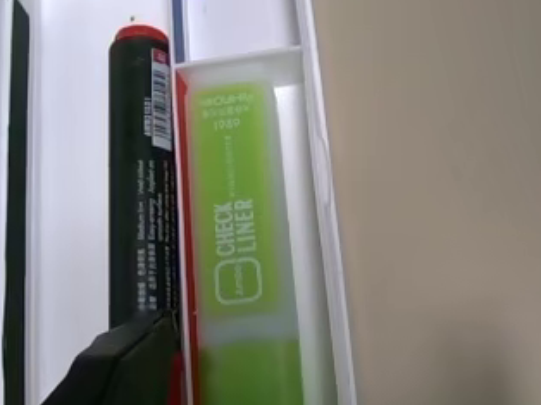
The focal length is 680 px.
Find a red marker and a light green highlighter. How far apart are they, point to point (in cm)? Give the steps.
Red marker: pixel (145, 219), depth ≈ 17.1 cm
Light green highlighter: pixel (248, 295), depth ≈ 16.6 cm
Difference across the image ≈ 3.3 cm
Depth difference = 17.1 − 16.6 = 0.5 cm
Total distance = √(difference across the image² + depth difference²) = √(3.3² + 0.5²) = 3.3 cm
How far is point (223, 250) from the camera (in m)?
0.169
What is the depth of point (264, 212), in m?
0.172
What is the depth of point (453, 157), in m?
0.187
